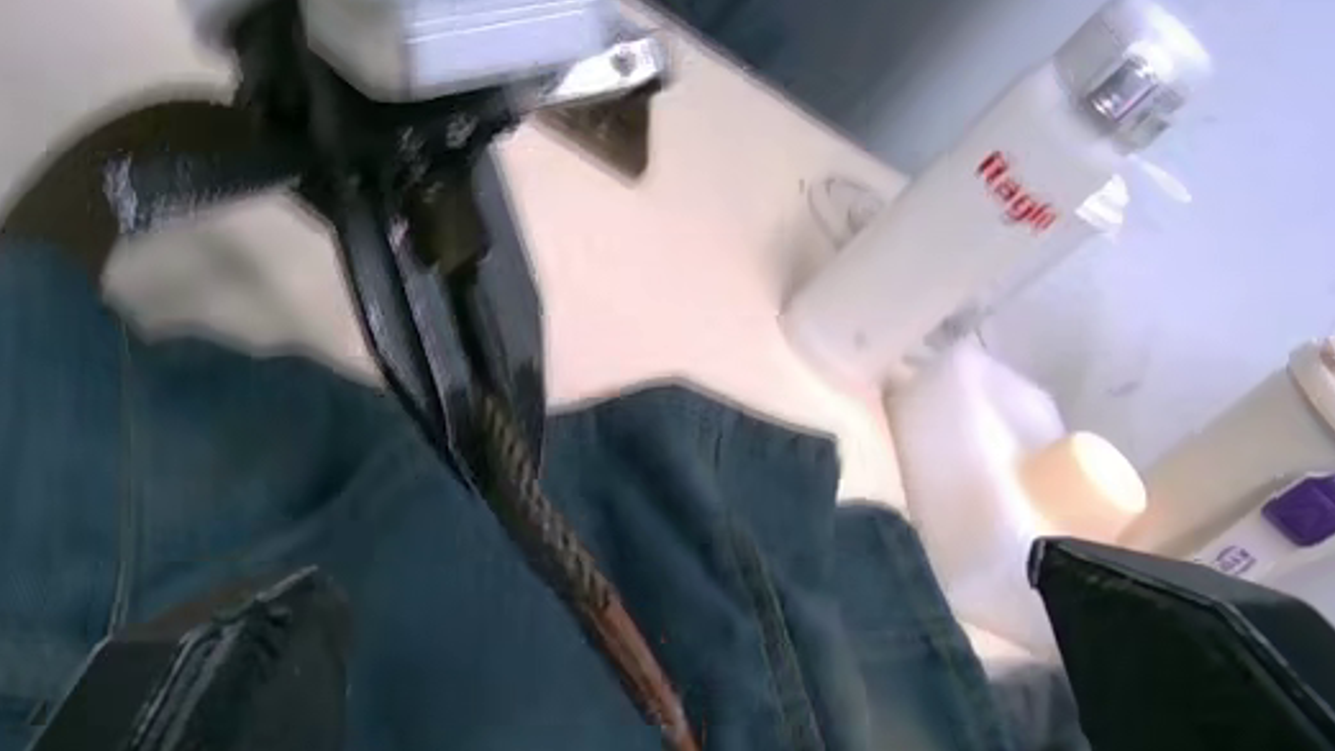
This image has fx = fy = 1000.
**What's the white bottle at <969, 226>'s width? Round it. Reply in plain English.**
7 centimetres

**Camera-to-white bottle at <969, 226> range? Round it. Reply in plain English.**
Looks like 46 centimetres.

